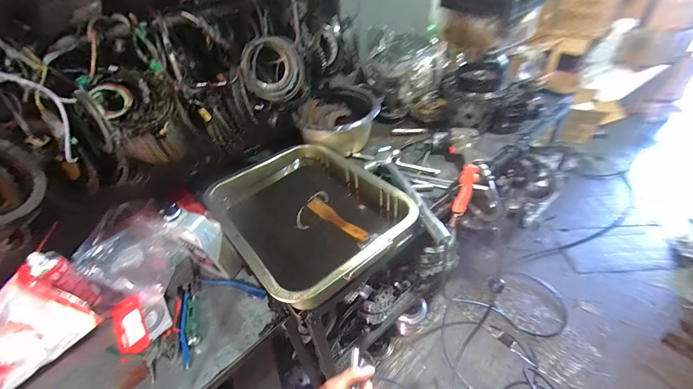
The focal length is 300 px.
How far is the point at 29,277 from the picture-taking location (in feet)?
2.305

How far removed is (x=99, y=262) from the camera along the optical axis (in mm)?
786

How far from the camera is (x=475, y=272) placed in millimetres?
1516

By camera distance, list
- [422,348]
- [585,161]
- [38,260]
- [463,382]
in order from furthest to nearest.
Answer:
1. [585,161]
2. [422,348]
3. [463,382]
4. [38,260]

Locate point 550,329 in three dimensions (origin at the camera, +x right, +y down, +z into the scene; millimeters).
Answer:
(933, 616, 1364)

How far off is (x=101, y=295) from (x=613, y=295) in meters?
2.035

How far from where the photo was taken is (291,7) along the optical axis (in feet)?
2.637

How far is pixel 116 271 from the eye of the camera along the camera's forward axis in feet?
2.777

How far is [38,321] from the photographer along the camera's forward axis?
0.715 meters

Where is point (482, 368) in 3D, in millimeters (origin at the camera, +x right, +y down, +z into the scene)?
(582, 746, 1279)

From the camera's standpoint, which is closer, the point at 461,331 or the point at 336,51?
the point at 336,51

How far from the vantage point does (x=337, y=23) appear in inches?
38.73

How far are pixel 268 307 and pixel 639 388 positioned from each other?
146.2cm

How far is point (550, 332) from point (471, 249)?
48.1cm

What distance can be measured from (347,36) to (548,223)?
173.1 cm

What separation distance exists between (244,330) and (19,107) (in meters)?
0.685

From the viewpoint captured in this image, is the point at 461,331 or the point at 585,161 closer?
the point at 461,331

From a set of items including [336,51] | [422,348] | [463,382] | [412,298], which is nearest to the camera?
[336,51]

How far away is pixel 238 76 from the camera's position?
0.736 metres

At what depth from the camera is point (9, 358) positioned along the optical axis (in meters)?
0.703

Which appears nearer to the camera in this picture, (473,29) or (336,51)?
(336,51)

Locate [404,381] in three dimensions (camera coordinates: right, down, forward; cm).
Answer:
(24.8, 80.1, 127.7)

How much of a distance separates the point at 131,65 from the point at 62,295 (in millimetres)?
567
